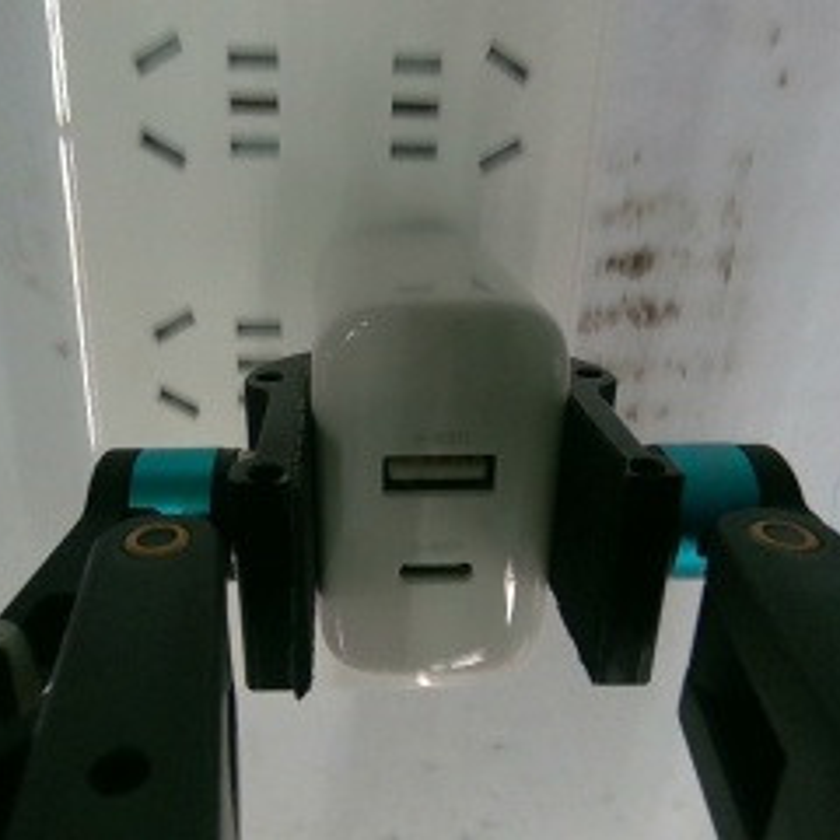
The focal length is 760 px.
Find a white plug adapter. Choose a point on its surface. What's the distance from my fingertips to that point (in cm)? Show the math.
Where the fingertips would meet: pixel (409, 463), depth ≈ 11.2 cm
White plug adapter: pixel (439, 348), depth ≈ 8.9 cm
Forward = object depth - fingertip depth = 8.9 - 11.2 = -2.3 cm
Right of the fingertips ≈ 0.2 cm
Down from the fingertips ≈ -1.5 cm
Total distance = √(forward² + right² + down²) = √((-2.3)² + 0.2² + (-1.5)²) = 2.8 cm
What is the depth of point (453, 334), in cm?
8.9
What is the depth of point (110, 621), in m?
0.06
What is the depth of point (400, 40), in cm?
11.5
